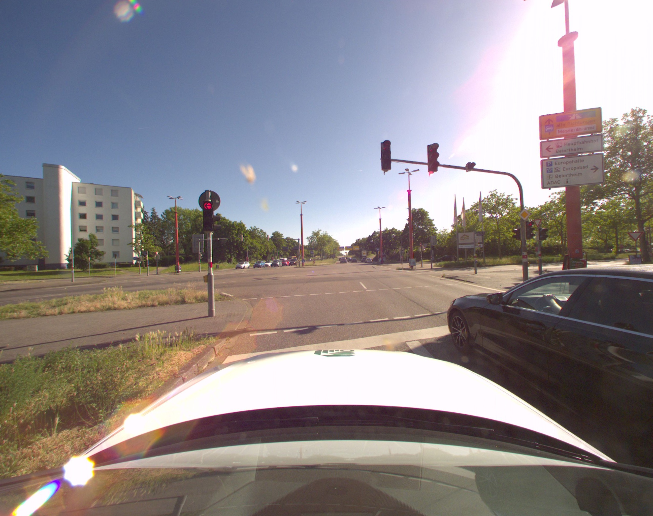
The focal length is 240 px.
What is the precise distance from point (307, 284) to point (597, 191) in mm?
28422

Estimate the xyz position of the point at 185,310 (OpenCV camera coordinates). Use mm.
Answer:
(-4715, 1708, 7927)

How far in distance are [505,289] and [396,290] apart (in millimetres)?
8491

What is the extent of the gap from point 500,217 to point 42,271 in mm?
75711

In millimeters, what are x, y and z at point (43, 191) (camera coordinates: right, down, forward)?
(-55423, -12353, 47179)

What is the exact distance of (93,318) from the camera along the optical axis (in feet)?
23.5

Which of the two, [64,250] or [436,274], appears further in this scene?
[64,250]

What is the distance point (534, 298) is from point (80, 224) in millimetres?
75384

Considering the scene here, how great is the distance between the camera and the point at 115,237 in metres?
55.4

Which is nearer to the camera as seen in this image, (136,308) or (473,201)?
(136,308)

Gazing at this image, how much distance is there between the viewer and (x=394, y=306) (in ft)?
25.5

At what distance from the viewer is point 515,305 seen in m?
2.83

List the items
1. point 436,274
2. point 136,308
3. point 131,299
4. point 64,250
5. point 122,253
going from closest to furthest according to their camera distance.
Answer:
point 136,308 < point 131,299 < point 436,274 < point 64,250 < point 122,253

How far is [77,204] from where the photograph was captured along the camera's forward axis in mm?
52441

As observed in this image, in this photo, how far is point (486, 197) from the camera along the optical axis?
36.4 metres

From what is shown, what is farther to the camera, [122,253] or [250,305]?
[122,253]

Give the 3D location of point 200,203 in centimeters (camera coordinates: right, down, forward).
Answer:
(-374, -149, 698)

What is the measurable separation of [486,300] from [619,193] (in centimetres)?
3698

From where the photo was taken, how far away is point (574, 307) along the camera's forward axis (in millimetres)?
2173

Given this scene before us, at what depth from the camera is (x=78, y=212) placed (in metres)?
52.5

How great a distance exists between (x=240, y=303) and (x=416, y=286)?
880cm

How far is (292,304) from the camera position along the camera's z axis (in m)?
8.53

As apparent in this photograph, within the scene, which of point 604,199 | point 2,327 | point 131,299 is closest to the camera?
point 2,327
